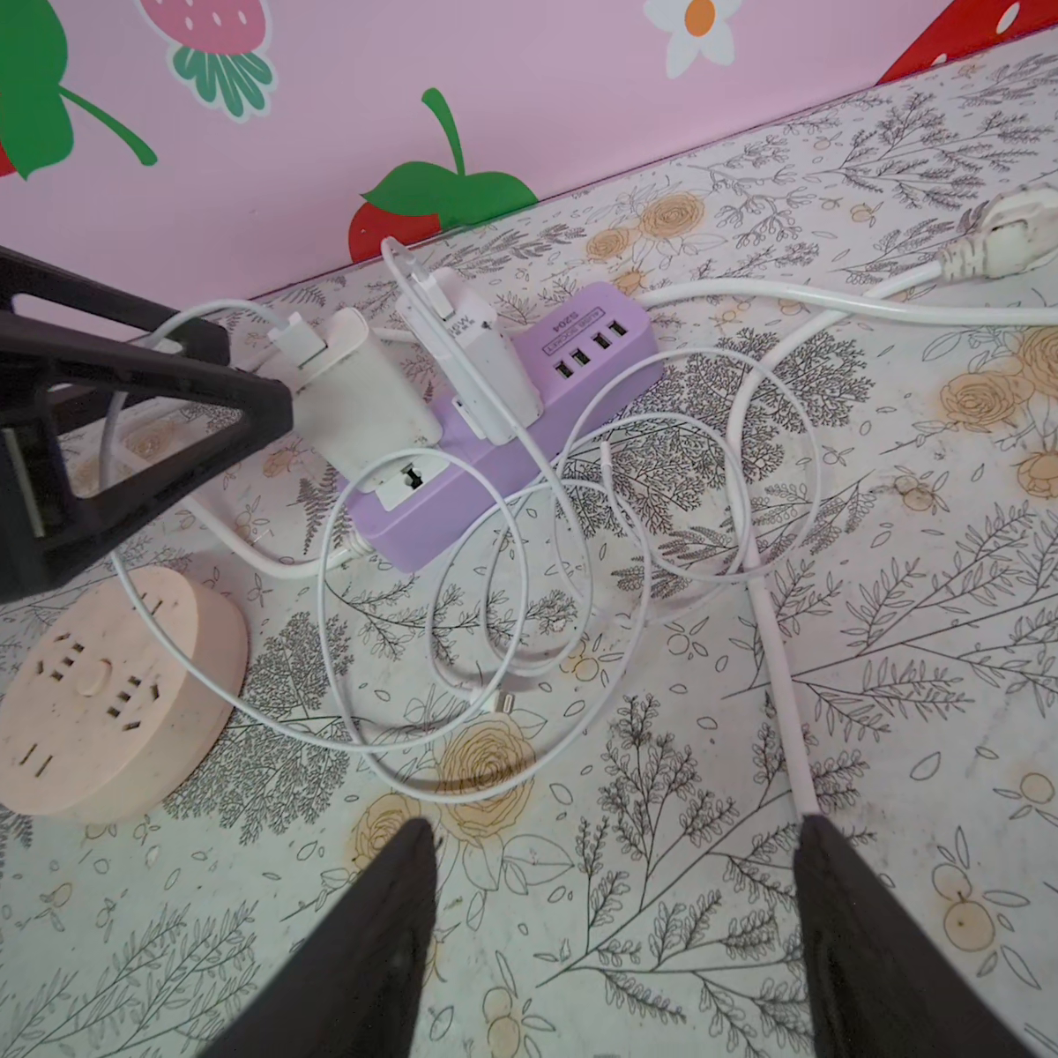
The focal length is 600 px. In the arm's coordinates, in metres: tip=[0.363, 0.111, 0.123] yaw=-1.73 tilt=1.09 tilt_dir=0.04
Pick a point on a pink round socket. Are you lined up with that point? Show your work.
Pink round socket: pixel (108, 698)
Spot straight below the gripper: (744, 891)
Gap right in the image: about -0.252 m
Gap up in the image: about 0.071 m
Image right, in the arm's axes = (cos(yaw), sin(yaw)) = (cos(-1.73), sin(-1.73)) = (-0.159, -0.987)
Image up, in the arm's axes = (-sin(yaw), cos(yaw)) = (0.987, -0.159)
Move = gap right * image right + gap up * image up = -0.252 * (-0.159, -0.987) + 0.071 * (0.987, -0.159) = (0.110, 0.237) m
Target = tip + move = (0.363, 0.111) + (0.110, 0.237) = (0.473, 0.348) m
Length of the move = sqrt(0.110^2 + 0.237^2) = 0.261 m
Lined up (within 0.02 m)? 0.261 >= 0.02, so no
